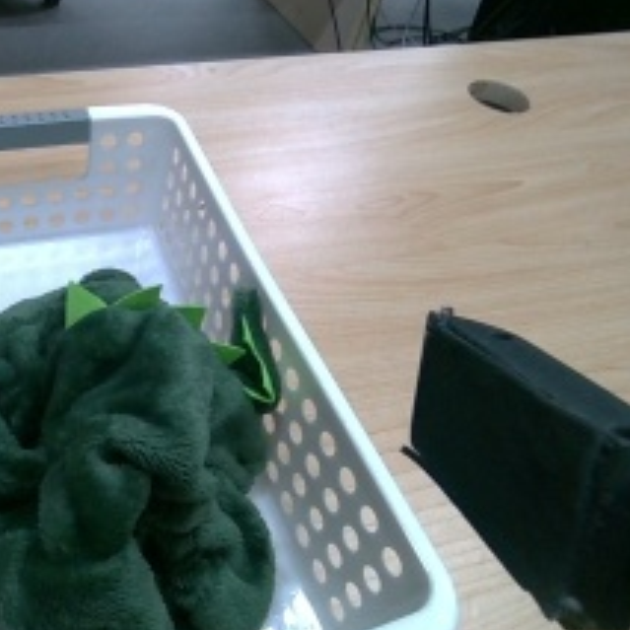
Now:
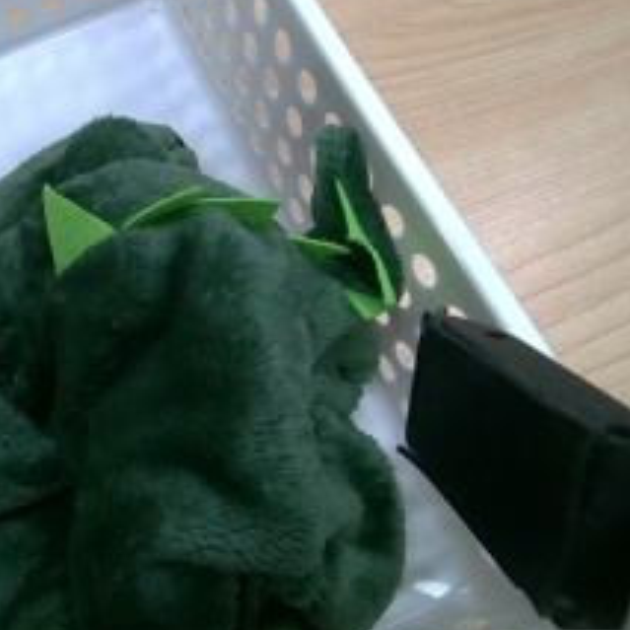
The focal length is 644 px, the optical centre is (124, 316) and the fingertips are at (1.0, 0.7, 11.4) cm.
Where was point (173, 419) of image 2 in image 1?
[125, 391]
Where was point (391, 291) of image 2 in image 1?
[273, 393]
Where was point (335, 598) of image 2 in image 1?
[215, 599]
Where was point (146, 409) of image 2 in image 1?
[110, 391]
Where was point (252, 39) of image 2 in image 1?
[206, 249]
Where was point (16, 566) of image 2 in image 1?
out of view
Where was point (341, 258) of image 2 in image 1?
[241, 368]
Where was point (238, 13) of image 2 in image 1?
[199, 234]
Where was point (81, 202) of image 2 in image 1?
[91, 291]
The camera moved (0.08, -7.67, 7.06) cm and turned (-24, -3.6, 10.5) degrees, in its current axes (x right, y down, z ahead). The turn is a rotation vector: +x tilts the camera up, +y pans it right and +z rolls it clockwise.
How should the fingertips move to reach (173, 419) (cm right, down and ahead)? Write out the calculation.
Match in image 1: (125, 391)
Lens distortion: small
Corrected for the turn = (125, 391) rotated by (24, 3.6, -10.5) degrees = (155, 111)
Disparity in y = 111 - 419 = -308 px
Pixels from centre = 111 - 316 = -205 px
Depth = (focal length * move down - pixels from centre * move ahead) / disparity = (644 * (-7.67) - (-205) * 7.06) / (-308) = (-4939.48 - (-1447.3)) / (-308) = -3492.18 / (-308) = 11.3 cm
Right of the camera = (x - centre x) * depth / focal length = (173 - 124) * 11.3 / 644 = 0.9 cm
Down from the camera = (y - centre y) * depth / focal length = (419 - 316) * 11.3 / 644 = 1.8 cm
Offset = (right, down, depth) - fingertips = (0.9, 1.8, 11.3) - (1.0, 0.7, 11.4) = (-0.1, 1.1, -0.1) cm
Between the fingers? yes
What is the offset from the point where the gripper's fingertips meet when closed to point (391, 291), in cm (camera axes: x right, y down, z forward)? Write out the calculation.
Match in image 1: (273, 393)
Lens distortion: small
Corrected for the turn = (273, 393) rotated by (24, 3.6, -10.5) degrees = (311, 82)
Disparity in y = 82 - 291 = -209 px
Pixels from centre = 82 - 316 = -234 px
Depth = (focal length * move down - pixels from centre * move ahead) / disparity = (644 * (-7.67) - (-234) * 7.06) / (-209) = (-4939.48 - (-1652.04)) / (-209) = -3287.44 / (-209) = 15.7 cm
Right of the camera = (x - centre x) * depth / focal length = (391 - 124) * 15.7 / 644 = 6.5 cm
Down from the camera = (y - centre y) * depth / focal length = (291 - 316) * 15.7 / 644 = -0.6 cm
Offset = (right, down, depth) - fingertips = (6.5, -0.6, 15.7) - (1.0, 0.7, 11.4) = (5.5, -1.3, 4.3) cm
Between the fingers? no
